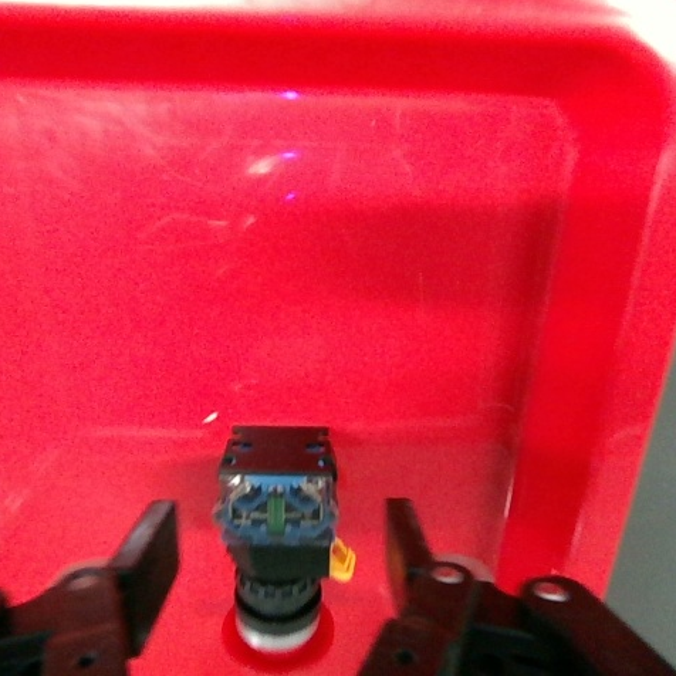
left/right + up/down from the gripper's centerline to the red-capped button located at (277,523)
(Unit: centimetres) A rough figure will do. Left: 0 centimetres, up: 1 centimetre
How far into the scene is the red-capped button located at (277,523), counting from the camera in centimetres? A rough figure will do. 16 centimetres
